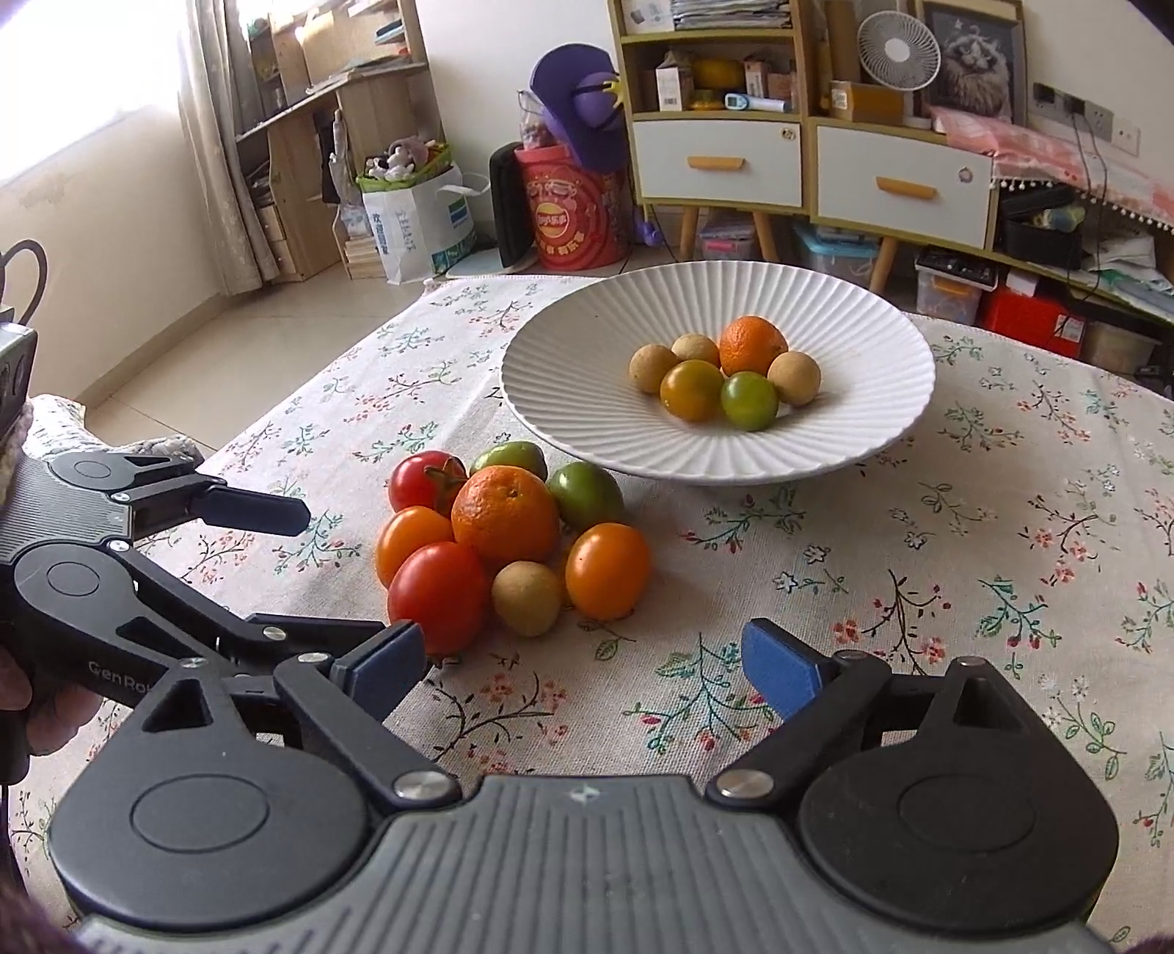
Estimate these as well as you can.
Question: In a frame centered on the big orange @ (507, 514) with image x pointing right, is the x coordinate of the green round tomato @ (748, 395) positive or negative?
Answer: positive

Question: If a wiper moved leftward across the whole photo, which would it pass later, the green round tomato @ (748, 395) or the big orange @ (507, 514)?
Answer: the big orange

